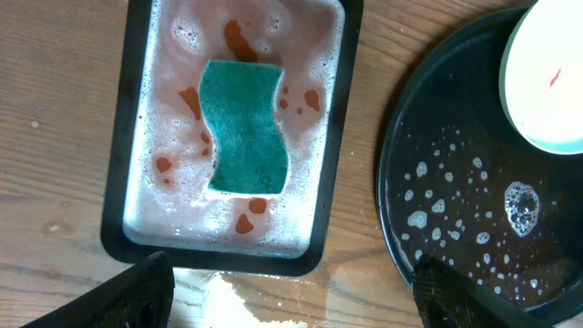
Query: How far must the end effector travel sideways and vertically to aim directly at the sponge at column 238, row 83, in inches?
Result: Left 1.9in and up 0.8in
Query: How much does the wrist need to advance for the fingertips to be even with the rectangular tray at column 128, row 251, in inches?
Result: 4.8in
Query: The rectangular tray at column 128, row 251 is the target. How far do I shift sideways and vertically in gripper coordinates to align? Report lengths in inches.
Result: Left 5.5in and down 4.1in
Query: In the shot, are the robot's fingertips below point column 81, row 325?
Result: No
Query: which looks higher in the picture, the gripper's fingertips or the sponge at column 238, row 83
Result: The sponge at column 238, row 83
